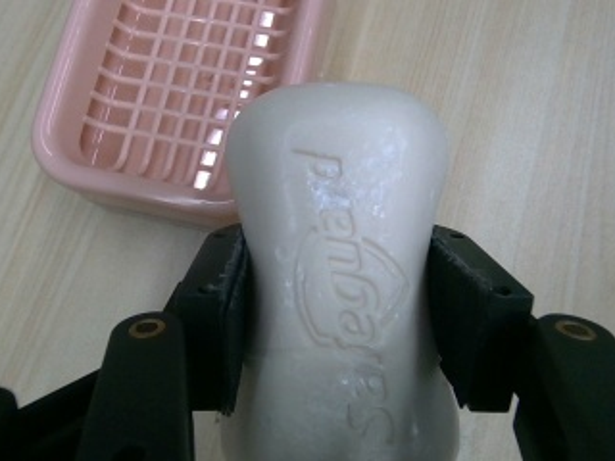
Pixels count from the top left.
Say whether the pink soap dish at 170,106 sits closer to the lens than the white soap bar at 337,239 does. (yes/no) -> No.
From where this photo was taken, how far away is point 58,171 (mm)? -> 130 mm from the camera.
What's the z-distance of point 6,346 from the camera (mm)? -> Roughly 151 mm from the viewpoint.
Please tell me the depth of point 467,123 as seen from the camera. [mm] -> It's roughly 167 mm from the lens.
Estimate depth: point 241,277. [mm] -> Maybe 78 mm.
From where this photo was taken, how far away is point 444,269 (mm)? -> It's about 80 mm away.
